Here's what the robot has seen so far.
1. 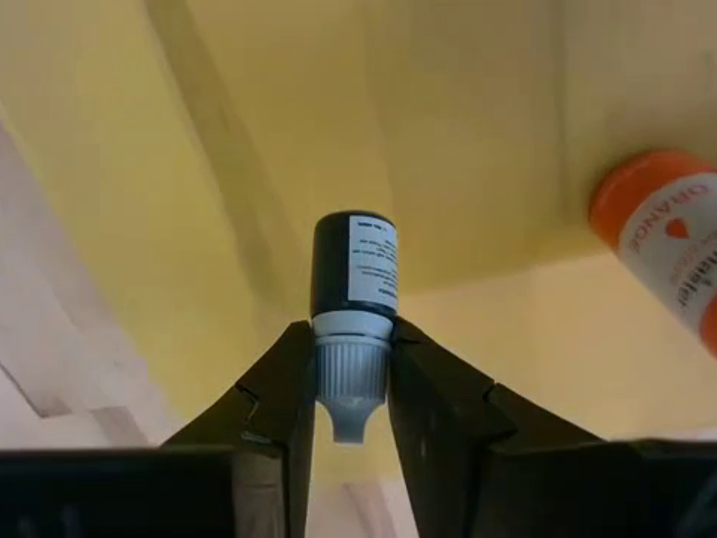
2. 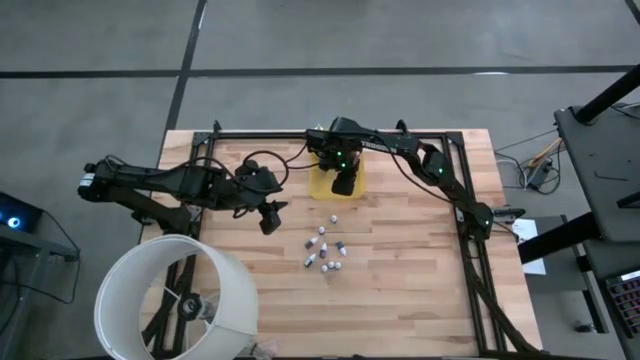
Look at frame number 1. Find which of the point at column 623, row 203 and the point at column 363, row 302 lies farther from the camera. The point at column 623, row 203.
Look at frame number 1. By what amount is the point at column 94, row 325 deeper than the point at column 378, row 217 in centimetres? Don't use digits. Eight centimetres.
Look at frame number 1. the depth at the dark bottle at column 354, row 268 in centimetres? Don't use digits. Ten centimetres.
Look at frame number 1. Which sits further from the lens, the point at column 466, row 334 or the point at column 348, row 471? The point at column 348, row 471.
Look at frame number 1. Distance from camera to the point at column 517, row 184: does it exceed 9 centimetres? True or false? True.
